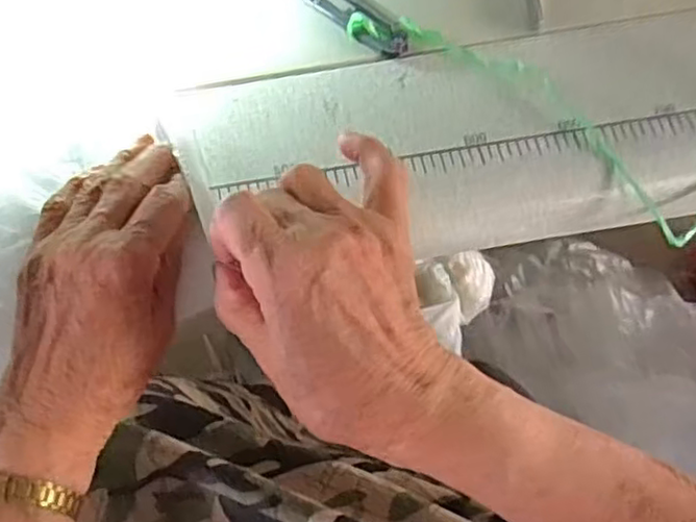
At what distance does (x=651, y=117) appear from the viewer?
387 millimetres

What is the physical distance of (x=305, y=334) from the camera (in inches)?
10.40

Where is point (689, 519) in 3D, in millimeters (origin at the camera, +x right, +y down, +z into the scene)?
(125, 97, 266)

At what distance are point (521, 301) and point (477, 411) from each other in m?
0.63

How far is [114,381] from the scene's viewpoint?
0.29m

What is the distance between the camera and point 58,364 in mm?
282

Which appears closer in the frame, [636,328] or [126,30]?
[126,30]

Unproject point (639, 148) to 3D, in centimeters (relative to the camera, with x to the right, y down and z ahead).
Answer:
(14.4, -5.5, 37.8)

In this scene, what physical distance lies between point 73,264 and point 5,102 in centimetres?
11.3

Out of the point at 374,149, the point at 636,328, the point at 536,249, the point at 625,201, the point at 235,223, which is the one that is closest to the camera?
the point at 235,223

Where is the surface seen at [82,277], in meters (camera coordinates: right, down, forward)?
(-0.115, 0.008, 0.286)

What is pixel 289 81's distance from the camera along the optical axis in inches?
15.25

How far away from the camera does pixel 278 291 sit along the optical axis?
0.26 meters

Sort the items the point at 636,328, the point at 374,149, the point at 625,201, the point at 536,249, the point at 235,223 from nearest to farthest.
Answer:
the point at 235,223 → the point at 374,149 → the point at 625,201 → the point at 636,328 → the point at 536,249

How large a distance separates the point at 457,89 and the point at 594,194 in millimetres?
90

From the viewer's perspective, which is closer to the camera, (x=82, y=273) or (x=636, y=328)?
(x=82, y=273)

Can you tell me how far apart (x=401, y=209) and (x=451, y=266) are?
24.2cm

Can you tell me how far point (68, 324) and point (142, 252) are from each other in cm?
4.4

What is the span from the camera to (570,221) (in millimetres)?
384

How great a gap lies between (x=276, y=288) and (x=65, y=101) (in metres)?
0.19

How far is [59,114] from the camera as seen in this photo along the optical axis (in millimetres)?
356

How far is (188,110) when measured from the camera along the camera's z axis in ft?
1.23
